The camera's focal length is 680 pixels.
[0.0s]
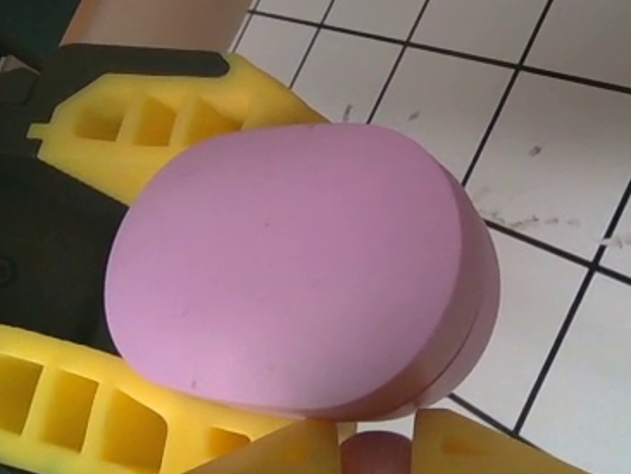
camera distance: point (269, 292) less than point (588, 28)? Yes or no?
yes
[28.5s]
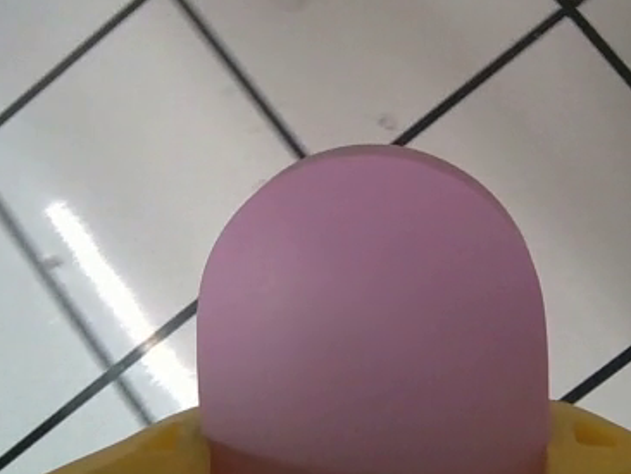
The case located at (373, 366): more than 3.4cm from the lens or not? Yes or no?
yes
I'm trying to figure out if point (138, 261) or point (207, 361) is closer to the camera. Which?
In the depth comparison of point (138, 261) and point (207, 361), the closer one is point (207, 361).
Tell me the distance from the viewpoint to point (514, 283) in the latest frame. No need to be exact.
The distance from the camera to point (514, 283) in the latest frame is 7cm.
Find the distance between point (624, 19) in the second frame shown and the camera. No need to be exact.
Along the camera's viewing axis, point (624, 19) in the second frame shown is 21cm out.
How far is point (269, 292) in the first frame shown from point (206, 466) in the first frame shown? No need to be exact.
The estimated distance from point (206, 466) in the first frame shown to point (269, 292) in the first frame shown is 2cm.
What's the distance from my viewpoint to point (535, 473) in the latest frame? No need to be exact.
Measured from the camera, point (535, 473) in the latest frame is 7cm away.
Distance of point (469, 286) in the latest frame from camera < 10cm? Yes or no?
yes
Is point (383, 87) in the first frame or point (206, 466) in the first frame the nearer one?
Of point (383, 87) in the first frame and point (206, 466) in the first frame, the camera is closer to point (206, 466) in the first frame.
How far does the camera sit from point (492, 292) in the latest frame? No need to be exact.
Along the camera's viewing axis, point (492, 292) in the latest frame is 7cm out.
